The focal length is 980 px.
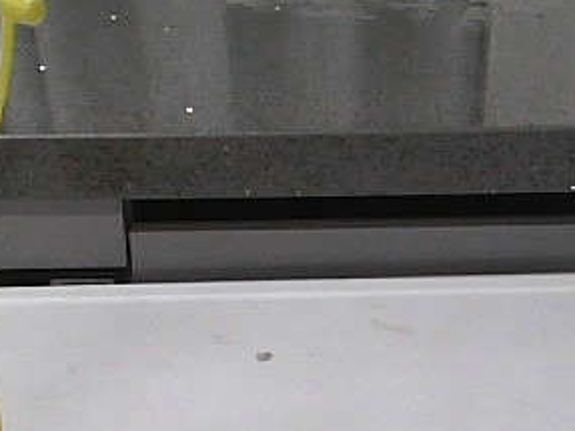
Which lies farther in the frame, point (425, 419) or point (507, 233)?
point (507, 233)

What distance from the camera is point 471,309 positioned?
0.56m

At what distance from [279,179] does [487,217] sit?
13.5cm

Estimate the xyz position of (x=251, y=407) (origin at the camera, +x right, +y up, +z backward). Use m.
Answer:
(-0.017, -0.093, -0.472)

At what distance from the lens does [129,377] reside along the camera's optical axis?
0.50 meters

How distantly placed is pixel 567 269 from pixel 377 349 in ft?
0.52

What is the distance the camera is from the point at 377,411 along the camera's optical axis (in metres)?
0.47

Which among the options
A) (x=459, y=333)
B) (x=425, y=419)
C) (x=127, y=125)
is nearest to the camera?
(x=425, y=419)

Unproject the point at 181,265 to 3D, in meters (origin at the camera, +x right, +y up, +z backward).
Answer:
(-0.066, -0.031, -0.607)

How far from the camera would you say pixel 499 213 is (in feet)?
1.99

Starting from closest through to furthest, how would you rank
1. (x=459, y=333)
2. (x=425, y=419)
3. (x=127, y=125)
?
(x=425, y=419), (x=459, y=333), (x=127, y=125)

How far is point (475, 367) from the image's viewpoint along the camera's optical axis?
50.1 cm

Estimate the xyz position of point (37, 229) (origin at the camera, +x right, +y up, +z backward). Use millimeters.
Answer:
(-151, -9, -596)

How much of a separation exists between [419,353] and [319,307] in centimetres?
7.4

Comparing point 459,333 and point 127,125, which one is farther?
point 127,125

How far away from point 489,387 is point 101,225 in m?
0.25

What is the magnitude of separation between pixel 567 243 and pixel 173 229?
241mm

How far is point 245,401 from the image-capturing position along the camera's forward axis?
475mm

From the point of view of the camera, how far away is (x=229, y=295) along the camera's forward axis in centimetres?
58.3

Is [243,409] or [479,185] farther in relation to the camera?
[479,185]

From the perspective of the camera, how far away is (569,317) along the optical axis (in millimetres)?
549

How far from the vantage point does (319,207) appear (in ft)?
1.98

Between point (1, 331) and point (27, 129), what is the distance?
11.7cm
